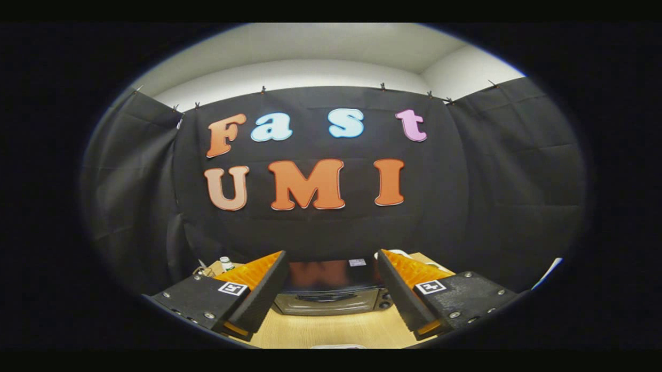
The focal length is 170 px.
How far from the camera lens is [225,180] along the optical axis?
0.879 meters

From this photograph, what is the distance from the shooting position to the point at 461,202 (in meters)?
0.874

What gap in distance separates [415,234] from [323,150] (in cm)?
76.0

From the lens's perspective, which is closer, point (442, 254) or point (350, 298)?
point (350, 298)

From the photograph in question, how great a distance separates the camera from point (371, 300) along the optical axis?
0.379m

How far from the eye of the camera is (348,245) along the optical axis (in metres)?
0.907

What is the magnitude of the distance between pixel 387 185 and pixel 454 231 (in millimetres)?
606

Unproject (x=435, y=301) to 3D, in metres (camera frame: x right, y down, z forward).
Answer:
(0.051, 0.064, 0.054)

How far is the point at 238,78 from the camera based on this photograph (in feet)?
2.971

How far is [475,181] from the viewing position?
0.789 m

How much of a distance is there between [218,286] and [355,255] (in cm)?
94.8

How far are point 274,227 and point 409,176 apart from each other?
31.84 inches

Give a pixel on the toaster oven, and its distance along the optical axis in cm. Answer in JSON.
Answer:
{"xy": [329, 292], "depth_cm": 38.1}

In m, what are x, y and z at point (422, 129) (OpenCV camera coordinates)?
(0.538, -0.388, 0.879)

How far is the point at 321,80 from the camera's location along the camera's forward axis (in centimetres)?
92.8

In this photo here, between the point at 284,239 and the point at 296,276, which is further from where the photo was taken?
the point at 284,239

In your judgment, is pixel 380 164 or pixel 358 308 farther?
pixel 380 164

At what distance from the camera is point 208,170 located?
86.9 centimetres
